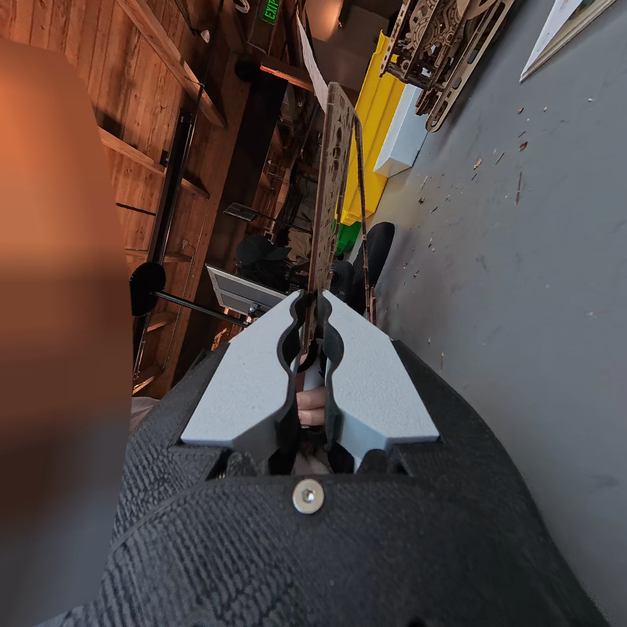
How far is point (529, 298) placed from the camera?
0.092 meters

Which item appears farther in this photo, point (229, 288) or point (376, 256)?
point (229, 288)

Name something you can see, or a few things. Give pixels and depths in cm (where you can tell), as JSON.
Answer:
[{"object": "wooden parts sheet", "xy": [334, 176]}, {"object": "partly built wooden model", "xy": [434, 51], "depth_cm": 22.9}, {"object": "white box", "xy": [404, 136], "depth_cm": 32.8}, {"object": "green bin", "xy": [347, 237], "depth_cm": 77.2}]

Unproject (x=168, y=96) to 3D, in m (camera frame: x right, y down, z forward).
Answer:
(-1.959, -2.937, 3.566)

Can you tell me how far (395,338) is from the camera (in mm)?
200

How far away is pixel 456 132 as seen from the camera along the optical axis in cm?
22.5

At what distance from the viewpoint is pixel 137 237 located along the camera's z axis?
12.816ft

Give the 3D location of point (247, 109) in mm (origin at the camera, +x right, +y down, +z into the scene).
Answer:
(-1196, -3683, 4759)

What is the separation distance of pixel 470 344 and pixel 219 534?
11.2 centimetres

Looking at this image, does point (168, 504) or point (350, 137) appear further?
point (350, 137)

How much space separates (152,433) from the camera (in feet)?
0.215

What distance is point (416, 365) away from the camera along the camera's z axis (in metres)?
0.085

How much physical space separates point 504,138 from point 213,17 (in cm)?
585.1

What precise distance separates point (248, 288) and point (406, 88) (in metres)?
0.592

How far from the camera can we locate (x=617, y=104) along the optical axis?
0.278 feet

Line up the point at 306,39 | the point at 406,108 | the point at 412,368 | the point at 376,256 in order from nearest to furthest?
the point at 412,368
the point at 376,256
the point at 406,108
the point at 306,39

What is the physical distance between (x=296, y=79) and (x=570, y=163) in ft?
19.990

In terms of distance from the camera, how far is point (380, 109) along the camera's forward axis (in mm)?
480
